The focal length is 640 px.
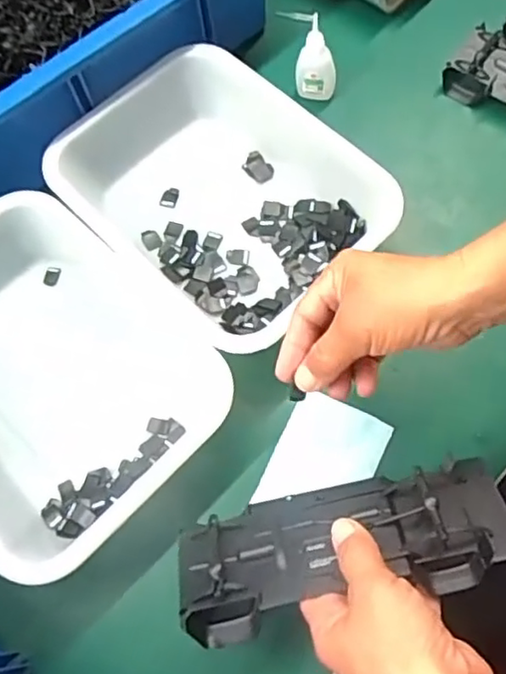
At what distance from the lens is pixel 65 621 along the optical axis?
0.448m

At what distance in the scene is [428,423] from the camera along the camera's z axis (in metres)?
0.469

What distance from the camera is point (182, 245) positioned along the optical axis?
1.757ft

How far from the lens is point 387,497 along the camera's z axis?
1.292 feet

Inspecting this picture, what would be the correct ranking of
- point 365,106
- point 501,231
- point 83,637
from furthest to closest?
point 365,106
point 83,637
point 501,231

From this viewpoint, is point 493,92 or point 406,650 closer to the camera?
point 406,650

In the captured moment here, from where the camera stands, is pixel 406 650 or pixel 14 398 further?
pixel 14 398

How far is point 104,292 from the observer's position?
534 millimetres

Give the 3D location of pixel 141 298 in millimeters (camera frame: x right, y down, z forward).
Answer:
(-91, -31, 527)

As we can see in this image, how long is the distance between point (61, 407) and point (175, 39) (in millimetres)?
311

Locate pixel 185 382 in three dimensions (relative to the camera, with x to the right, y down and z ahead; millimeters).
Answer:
(-51, 35, 493)

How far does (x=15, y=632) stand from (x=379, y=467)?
0.883 ft

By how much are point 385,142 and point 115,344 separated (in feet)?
0.962

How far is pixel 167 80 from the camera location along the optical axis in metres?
0.542

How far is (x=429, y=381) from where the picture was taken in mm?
474

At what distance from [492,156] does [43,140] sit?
388mm

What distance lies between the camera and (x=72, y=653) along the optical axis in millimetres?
441

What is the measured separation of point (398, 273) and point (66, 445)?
287mm

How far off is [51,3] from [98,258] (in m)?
0.205

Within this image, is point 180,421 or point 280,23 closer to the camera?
point 180,421

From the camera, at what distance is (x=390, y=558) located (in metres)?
0.360

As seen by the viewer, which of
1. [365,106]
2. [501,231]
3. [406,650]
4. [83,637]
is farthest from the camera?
[365,106]

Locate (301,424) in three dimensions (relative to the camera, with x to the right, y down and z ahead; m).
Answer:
(0.036, 0.064, 0.473)
